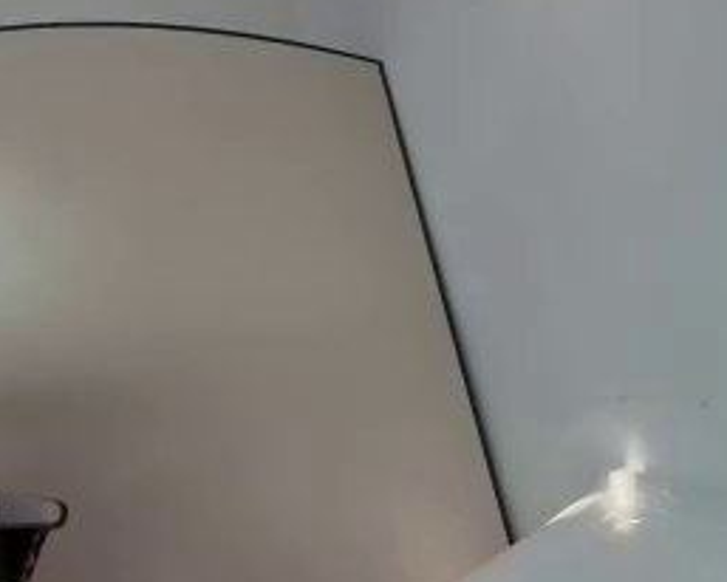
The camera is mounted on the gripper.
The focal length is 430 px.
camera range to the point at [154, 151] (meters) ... 0.781
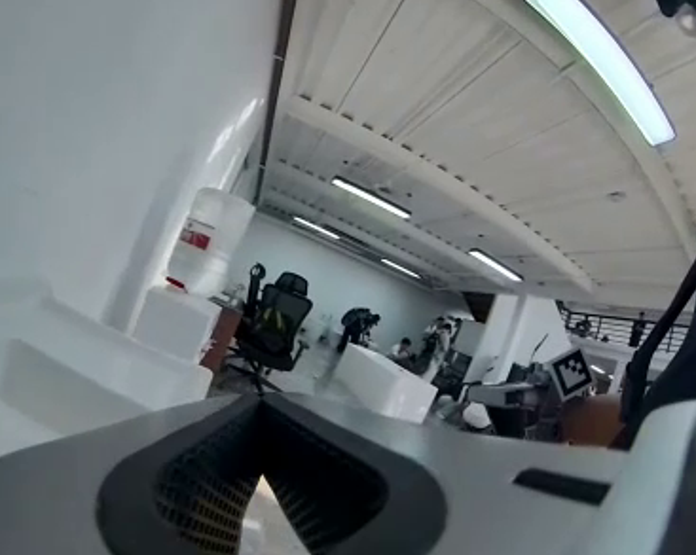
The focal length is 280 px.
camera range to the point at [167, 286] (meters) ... 1.008
